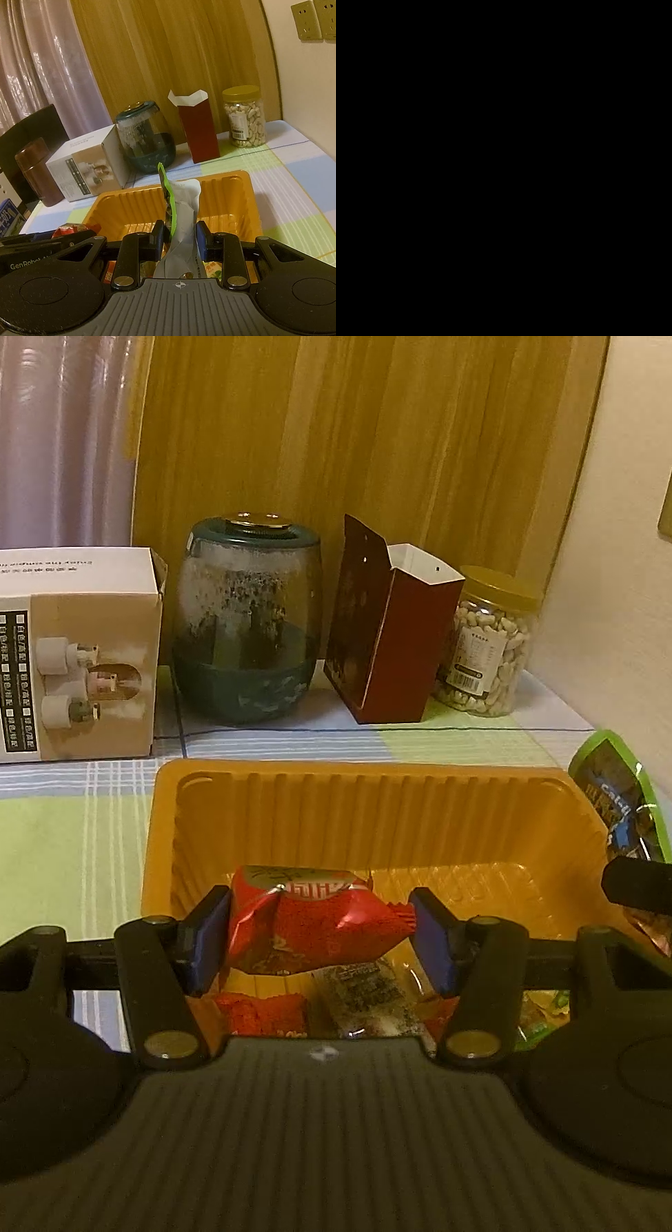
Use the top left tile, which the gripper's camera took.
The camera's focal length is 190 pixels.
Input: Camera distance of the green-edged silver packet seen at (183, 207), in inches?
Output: roughly 5.3 inches
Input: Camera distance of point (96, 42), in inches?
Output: roughly 16.6 inches
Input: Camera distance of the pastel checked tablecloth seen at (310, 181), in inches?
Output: roughly 11.1 inches
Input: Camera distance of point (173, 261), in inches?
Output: roughly 4.3 inches
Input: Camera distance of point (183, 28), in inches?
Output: roughly 15.9 inches
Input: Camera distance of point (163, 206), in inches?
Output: roughly 12.5 inches
